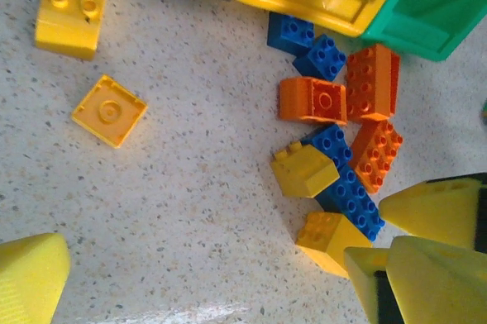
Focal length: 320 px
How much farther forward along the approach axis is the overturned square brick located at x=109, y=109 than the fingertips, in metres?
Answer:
0.105 metres.
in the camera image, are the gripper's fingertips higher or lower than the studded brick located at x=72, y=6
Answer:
Lower.
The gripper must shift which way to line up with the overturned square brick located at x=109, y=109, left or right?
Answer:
Left.
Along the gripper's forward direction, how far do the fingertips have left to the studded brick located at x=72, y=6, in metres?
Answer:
0.122 metres.
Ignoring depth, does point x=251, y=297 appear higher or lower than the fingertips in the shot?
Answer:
Lower.
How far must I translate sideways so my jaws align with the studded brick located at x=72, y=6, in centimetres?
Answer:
Left: 8.7 centimetres.
